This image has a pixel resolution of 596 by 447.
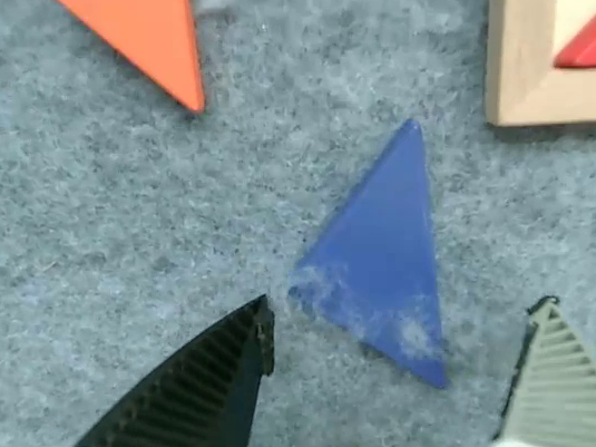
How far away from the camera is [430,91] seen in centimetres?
10.9

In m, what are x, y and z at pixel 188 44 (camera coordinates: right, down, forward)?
(-0.021, -0.035, 0.099)

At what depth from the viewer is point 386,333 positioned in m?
0.12

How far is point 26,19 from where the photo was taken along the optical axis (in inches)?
4.20

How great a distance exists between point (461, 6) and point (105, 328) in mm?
113

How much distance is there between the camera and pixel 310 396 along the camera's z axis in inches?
5.35

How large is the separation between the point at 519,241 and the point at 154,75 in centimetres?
8.9

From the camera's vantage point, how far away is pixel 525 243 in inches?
4.71

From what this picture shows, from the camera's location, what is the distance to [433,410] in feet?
0.45

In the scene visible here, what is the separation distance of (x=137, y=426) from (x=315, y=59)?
79mm

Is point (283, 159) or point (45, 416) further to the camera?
point (45, 416)

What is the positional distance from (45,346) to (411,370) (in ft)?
0.31

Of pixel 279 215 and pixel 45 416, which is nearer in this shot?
pixel 279 215

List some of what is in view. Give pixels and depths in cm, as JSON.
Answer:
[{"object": "blue triangle", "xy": [380, 261], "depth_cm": 11.3}, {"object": "square wooden tray", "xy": [519, 67], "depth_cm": 9.9}]

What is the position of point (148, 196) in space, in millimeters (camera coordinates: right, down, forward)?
(-35, -6, 118)

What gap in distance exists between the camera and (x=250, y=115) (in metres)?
0.11

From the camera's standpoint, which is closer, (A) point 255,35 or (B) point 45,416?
(A) point 255,35

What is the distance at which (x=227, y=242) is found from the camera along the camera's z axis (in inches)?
4.79
